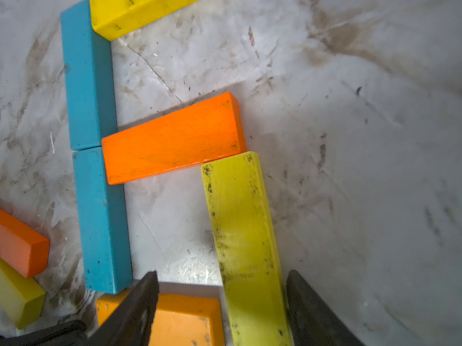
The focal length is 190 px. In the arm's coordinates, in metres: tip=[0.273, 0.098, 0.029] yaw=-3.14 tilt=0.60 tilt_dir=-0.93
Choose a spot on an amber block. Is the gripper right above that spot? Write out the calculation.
Amber block: pixel (183, 317)
Going straight down, the gripper lands at: (225, 280)
Gap right in the image ≈ -0.025 m
Gap up in the image ≈ -0.025 m
Image right, in the arm's axes = (cos(yaw), sin(yaw)) = (cos(-3.14), sin(-3.14)) = (-1.000, -0.002)
Image up, in the arm's axes = (-sin(yaw), cos(yaw)) = (0.002, -1.000)
Move = gap right · image right + gap up · image up = -0.025 · (-1.000, -0.002) + (-0.025) · (0.002, -1.000) = (0.025, 0.025) m
New position = tip + move = (0.273, 0.098) + (0.025, 0.025) = (0.298, 0.123) m
Distance to move = √(0.025² + 0.025²) = 0.035 m
Lined up (within 0.02 m)? 0.035 ≥ 0.02, so no
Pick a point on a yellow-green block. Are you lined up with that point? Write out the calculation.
Yellow-green block: pixel (240, 215)
Going straight down, the gripper lands at: (225, 280)
Gap right in the image ≈ 0.008 m
Gap up in the image ≈ 0.031 m
Image right, in the arm's axes = (cos(yaw), sin(yaw)) = (cos(-3.14), sin(-3.14)) = (-1.000, -0.002)
Image up, in the arm's axes = (-sin(yaw), cos(yaw)) = (0.002, -1.000)
Move = gap right · image right + gap up · image up = 0.008 · (-1.000, -0.002) + 0.031 · (0.002, -1.000) = (-0.008, -0.031) m
New position = tip + move = (0.273, 0.098) + (-0.008, -0.031) = (0.265, 0.067) m
Distance to move = √((-0.008)² + (-0.031)²) = 0.032 m
Lined up (within 0.02 m)? 0.032 ≥ 0.02, so no
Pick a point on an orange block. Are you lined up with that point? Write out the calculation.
Orange block: pixel (174, 140)
Going straight down, the gripper lands at: (225, 280)
Gap right in the image ≈ -0.029 m
Gap up in the image ≈ 0.066 m
Image right, in the arm's axes = (cos(yaw), sin(yaw)) = (cos(-3.14), sin(-3.14)) = (-1.000, -0.002)
Image up, in the arm's axes = (-sin(yaw), cos(yaw)) = (0.002, -1.000)
Move = gap right · image right + gap up · image up = -0.029 · (-1.000, -0.002) + 0.066 · (0.002, -1.000) = (0.029, -0.066) m
New position = tip + move = (0.273, 0.098) + (0.029, -0.066) = (0.302, 0.032) m
Distance to move = √(0.029² + (-0.066)²) = 0.072 m
Lined up (within 0.02 m)? 0.072 ≥ 0.02, so no
